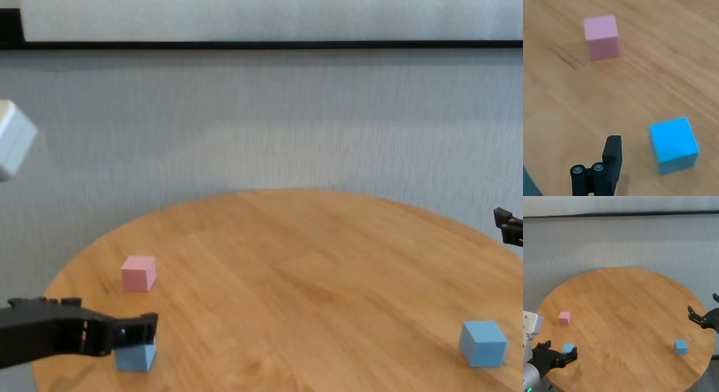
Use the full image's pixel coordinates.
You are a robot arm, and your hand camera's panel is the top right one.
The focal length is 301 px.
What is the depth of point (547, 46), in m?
0.31
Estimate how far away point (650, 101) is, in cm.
27.5
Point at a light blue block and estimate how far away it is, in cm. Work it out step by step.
Location: (674, 143)
Edges: (669, 120), (681, 170)
Size in pixels = √((681 − 669)² + (170 − 120)²) = 51 px
Real size ≈ 4.0 cm
Distance from the camera = focal length × real size ÷ size in pixels = 301 × 4.0 ÷ 51 = 23.6 cm
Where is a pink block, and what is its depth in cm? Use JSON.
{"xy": [602, 36], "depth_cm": 28.1}
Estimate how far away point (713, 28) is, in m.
0.34
